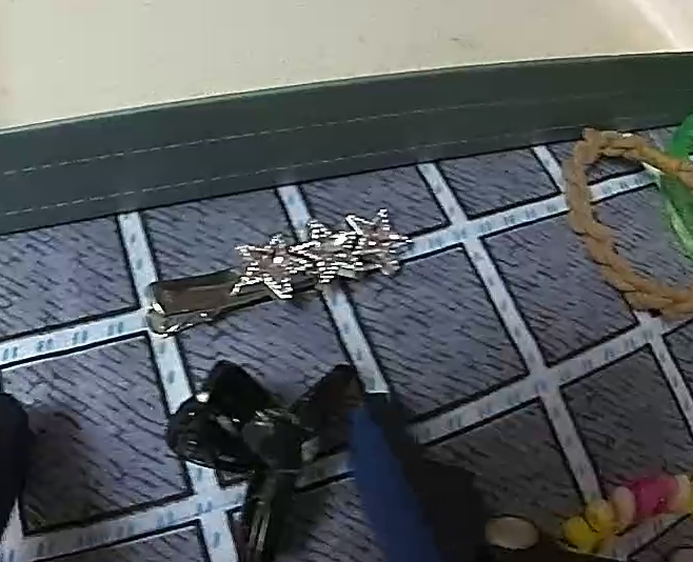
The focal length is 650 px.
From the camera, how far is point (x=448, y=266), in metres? 0.157
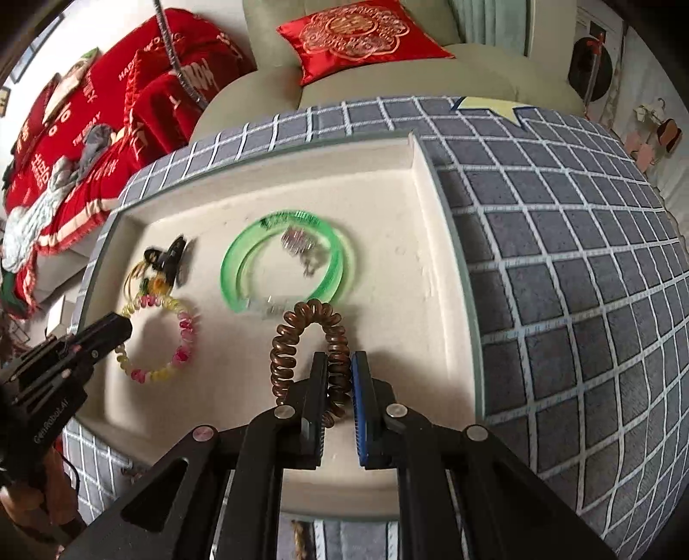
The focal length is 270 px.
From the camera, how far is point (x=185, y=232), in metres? 0.198
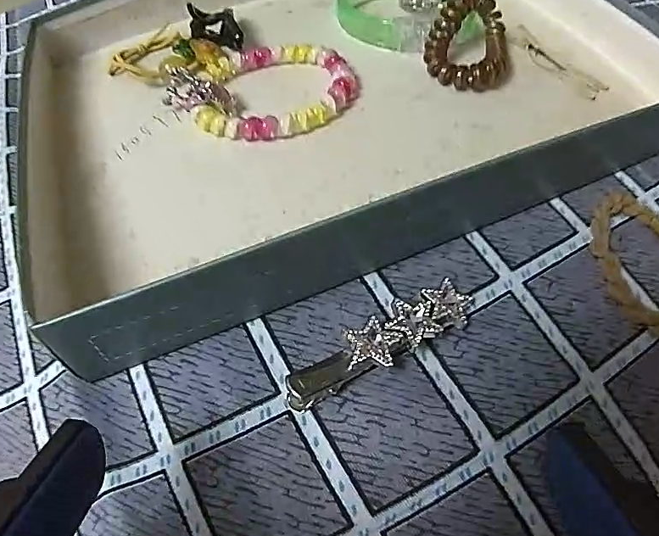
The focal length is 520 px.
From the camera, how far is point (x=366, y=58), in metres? 0.235
